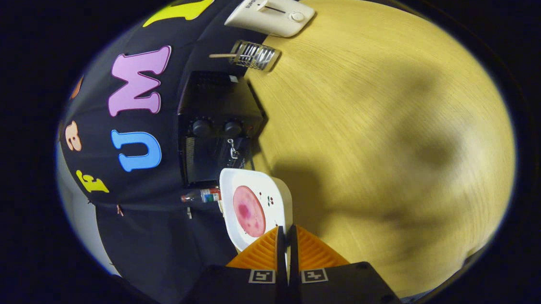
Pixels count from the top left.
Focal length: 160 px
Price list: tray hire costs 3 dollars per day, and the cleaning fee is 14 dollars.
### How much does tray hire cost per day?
Tray hire costs 3 dollars per day.

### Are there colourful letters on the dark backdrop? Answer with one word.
Yes

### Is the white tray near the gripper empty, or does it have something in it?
It isn't empty, as there is a round pinkish-red item in it.

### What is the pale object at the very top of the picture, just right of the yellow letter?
It is a white appliance with a small round knob or button on it, though exactly what kind is unclear.

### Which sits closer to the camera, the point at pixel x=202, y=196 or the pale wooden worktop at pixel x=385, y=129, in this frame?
pale wooden worktop

